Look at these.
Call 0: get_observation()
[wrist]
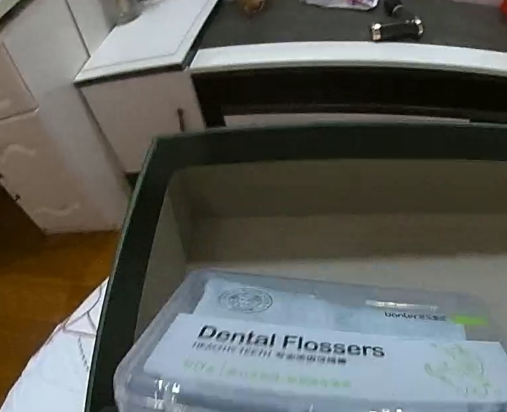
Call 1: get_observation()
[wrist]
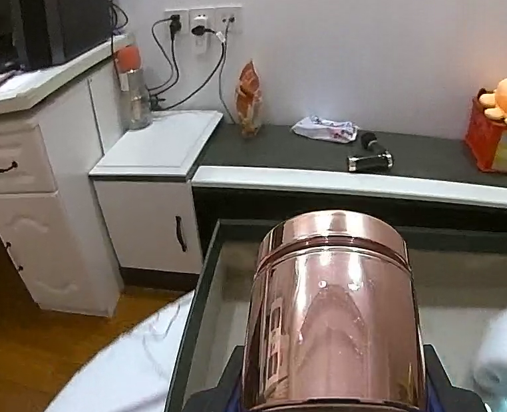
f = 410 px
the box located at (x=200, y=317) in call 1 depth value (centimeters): 24.0
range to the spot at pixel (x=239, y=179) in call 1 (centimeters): 105.2
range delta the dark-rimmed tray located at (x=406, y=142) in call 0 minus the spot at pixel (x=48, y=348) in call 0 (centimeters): -3.1
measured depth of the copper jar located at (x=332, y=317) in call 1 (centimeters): 8.4
